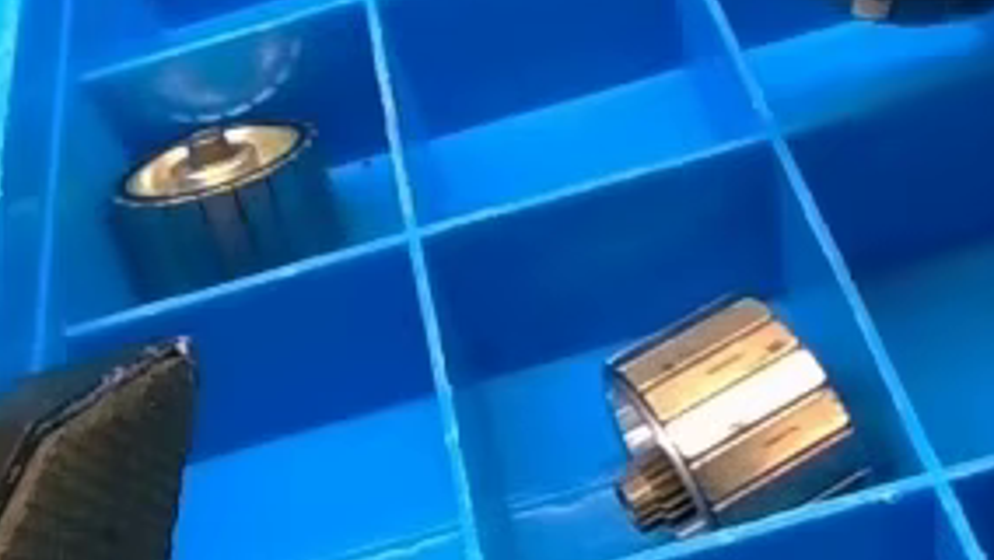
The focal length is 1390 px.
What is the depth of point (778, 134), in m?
0.187
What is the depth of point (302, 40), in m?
0.230
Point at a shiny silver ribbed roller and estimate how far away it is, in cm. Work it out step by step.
Pixel: (239, 201)
Edge pixels: (116, 232), (328, 172)
Size in the image = √((328 - 116)² + (232 - 172)²) = 220 px
Physical size ≈ 3.4 cm
Depth = focal length · physical size / size in the image = 1390 · 3.4 / 220 = 21.5 cm
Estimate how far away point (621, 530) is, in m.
0.189
